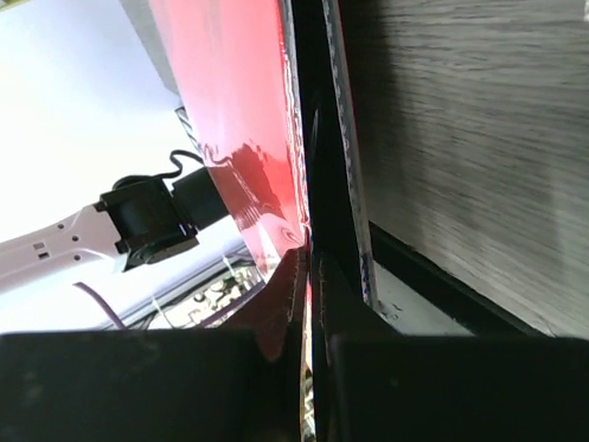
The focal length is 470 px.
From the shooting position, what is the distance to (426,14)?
0.338ft

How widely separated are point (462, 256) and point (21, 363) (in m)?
0.140

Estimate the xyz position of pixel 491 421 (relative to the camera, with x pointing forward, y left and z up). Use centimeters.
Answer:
(3.0, -1.3, -1.3)

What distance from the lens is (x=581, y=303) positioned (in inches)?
4.30

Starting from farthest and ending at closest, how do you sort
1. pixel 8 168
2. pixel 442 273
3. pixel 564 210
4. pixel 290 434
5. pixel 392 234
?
1. pixel 8 168
2. pixel 392 234
3. pixel 442 273
4. pixel 564 210
5. pixel 290 434

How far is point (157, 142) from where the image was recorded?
2.589ft

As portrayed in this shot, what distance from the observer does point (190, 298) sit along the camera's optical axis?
2.859ft

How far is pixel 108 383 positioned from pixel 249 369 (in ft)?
0.041

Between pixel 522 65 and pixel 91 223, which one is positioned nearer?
pixel 522 65

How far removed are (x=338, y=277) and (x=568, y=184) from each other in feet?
0.180

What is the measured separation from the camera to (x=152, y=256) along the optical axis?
48.2 cm

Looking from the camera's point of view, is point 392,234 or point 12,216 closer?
point 392,234

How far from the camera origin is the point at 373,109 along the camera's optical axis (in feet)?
0.501

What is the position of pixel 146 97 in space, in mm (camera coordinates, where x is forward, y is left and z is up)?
(757, 239, 200)

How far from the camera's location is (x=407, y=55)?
0.388 feet

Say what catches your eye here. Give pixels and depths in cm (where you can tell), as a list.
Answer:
- desk (509, 129): 10.0 cm
- red folder (223, 72)

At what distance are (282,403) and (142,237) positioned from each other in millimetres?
441

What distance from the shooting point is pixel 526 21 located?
0.080 meters
